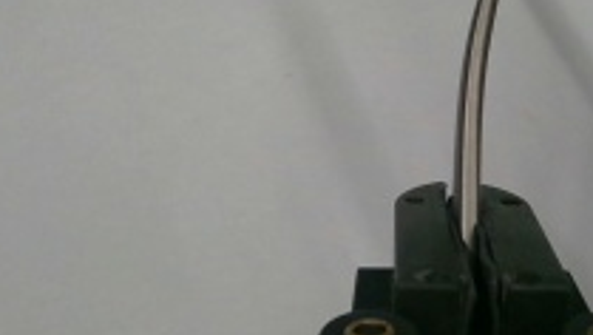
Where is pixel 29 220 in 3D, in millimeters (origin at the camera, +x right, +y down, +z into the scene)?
(-71, 14, 179)

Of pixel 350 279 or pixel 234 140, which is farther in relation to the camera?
pixel 234 140

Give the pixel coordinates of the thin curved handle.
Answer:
(478,75)

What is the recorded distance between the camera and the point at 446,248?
0.277ft

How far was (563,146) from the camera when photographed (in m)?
0.16

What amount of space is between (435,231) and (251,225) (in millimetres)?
83

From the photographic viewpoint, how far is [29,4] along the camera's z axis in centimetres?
21.1

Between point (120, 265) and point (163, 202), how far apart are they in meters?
0.02

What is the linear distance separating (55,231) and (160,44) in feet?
0.20

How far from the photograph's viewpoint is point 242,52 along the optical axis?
0.624ft

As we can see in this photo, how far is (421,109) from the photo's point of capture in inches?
6.78

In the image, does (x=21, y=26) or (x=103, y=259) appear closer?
(x=103, y=259)

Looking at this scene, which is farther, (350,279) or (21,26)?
(21,26)

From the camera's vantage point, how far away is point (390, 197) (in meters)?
0.16

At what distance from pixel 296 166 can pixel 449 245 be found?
89mm

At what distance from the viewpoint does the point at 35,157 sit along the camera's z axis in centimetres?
18.7

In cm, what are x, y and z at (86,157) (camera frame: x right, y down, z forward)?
(-5.8, -0.3, 18.4)

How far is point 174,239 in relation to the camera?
0.17m
